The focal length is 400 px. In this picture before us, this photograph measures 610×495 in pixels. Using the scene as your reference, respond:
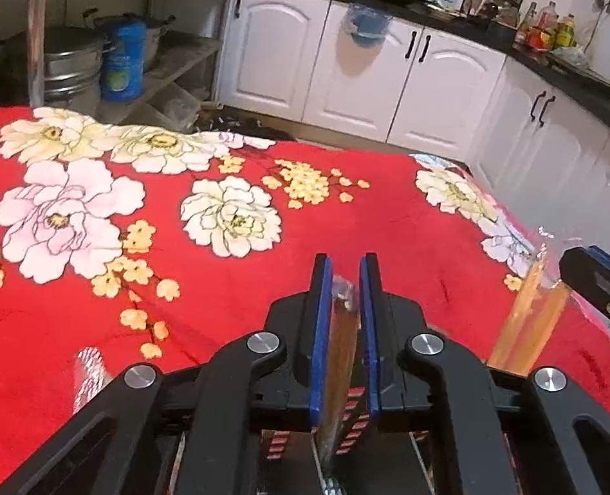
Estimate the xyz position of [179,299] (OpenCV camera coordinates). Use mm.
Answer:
(-107, 47, 329)

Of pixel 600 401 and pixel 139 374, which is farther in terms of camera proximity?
pixel 600 401

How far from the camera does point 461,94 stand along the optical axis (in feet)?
5.177

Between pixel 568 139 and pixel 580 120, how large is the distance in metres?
0.082

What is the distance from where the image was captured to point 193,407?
7.4cm

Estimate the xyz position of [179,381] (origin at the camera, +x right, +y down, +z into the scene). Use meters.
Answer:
(-0.027, 0.030, 0.080)

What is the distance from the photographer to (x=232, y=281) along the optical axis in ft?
1.174

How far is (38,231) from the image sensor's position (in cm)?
32.8

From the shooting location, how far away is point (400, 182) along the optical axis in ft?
1.775

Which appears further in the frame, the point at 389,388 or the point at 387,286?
the point at 387,286

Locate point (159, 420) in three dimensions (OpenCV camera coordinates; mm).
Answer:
(-29, 35, 70)

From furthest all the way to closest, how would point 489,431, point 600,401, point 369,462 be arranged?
point 600,401 → point 369,462 → point 489,431

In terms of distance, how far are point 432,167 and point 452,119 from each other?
4.136 feet

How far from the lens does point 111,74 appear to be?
32.21 inches

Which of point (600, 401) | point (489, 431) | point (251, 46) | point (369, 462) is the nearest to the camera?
point (489, 431)

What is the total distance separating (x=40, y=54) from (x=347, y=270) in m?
0.571

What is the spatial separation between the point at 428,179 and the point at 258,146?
25.4cm

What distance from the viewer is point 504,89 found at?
4.806 feet

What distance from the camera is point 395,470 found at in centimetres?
18.4

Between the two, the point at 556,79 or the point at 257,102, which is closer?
the point at 556,79

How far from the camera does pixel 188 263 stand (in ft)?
1.177

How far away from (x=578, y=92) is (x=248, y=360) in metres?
1.323

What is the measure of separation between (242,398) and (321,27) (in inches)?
65.36
